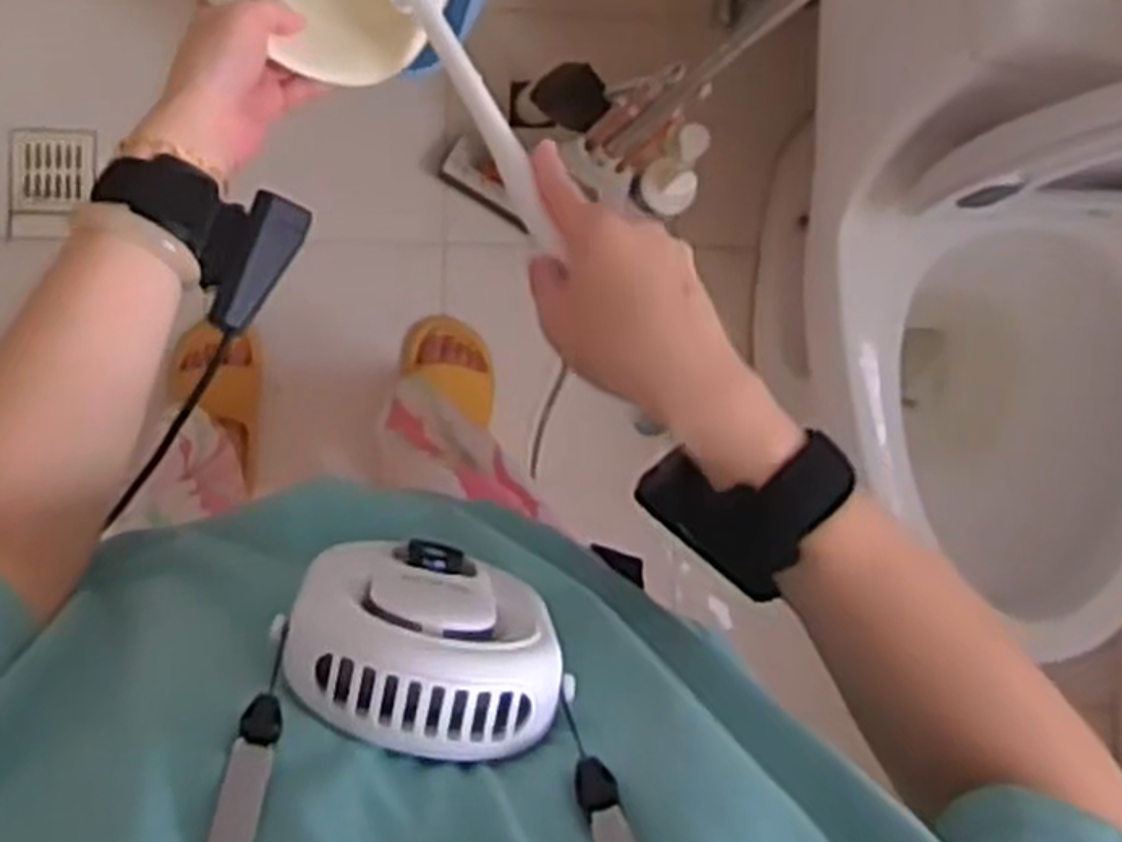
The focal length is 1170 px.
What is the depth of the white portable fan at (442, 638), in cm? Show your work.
Edge pixels: (280, 651), (562, 651)
Physical span ≈ 8.8 cm
Span in pixels = 562 - 280 = 282 px
Distance from the camera = focal length × physical span / span in pixels = 1170 × 8.8 / 282 = 36.5 cm
